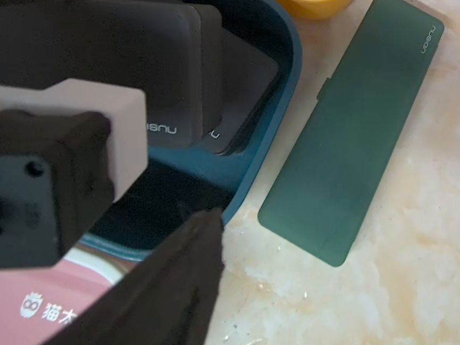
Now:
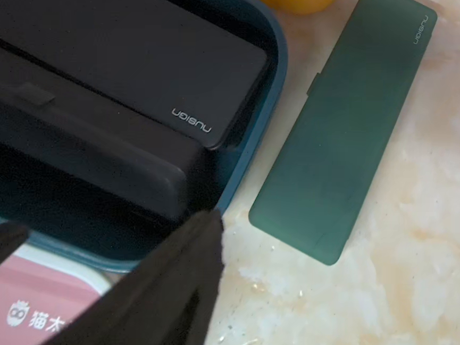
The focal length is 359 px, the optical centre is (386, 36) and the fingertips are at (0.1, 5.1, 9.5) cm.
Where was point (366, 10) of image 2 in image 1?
[375, 19]
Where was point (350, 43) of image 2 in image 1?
[360, 50]
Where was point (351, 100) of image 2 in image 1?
[360, 106]
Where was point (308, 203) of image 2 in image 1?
[316, 205]
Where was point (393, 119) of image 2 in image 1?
[399, 126]
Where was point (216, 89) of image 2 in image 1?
[223, 95]
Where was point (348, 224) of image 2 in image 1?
[354, 227]
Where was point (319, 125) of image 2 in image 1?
[328, 129]
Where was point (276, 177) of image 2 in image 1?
[285, 179]
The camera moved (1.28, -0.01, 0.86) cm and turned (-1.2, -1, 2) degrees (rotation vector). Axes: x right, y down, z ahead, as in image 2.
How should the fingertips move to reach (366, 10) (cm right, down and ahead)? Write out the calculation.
In image 1: (375, 19)
Lens distortion: small
Without the rotation = (375, 19) rotated by (1.2, 1, -2) degrees = (381, 12)
Disparity in x = 381 - 366 = 15 px
Pixels from centre = 381 - 386 = -5 px
Depth = (focal length × move right - pixels from centre × move ahead) / disparity = (359 × 1.28 - (-5) × 0.86) / 15 = (459.52 - (-4.3)) / 15 = 463.82 / 15 = 30.9 cm
Right of the camera ≈ -1.7 cm
Down from the camera ≈ -2.0 cm
From the fingertips = (right, down, depth) - fingertips = (-1.7, -2.0, 30.9) - (0.1, 5.1, 9.5) = (-1.8, -7.1, 21.4) cm
Is that point where the fingertips would close? no
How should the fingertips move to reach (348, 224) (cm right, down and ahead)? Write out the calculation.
In image 1: (354, 227)
Lens distortion: small
Without the rotation = (354, 227) rotated by (1.2, 1, -2) degrees = (367, 218)
Disparity in x = 367 - 348 = 19 px
Pixels from centre = 367 - 386 = -19 px
Depth = (focal length × move right - pixels from centre × move ahead) / disparity = (359 × 1.28 - (-19) × 0.86) / 19 = (459.52 - (-16.34)) / 19 = 475.86 / 19 = 25.0 cm
Right of the camera ≈ -2.6 cm
Down from the camera ≈ 12.3 cm
From the fingertips = (right, down, depth) - fingertips = (-2.6, 12.3, 25.0) - (0.1, 5.1, 9.5) = (-2.7, 7.2, 15.5) cm
Is that point where the fingertips would close? no
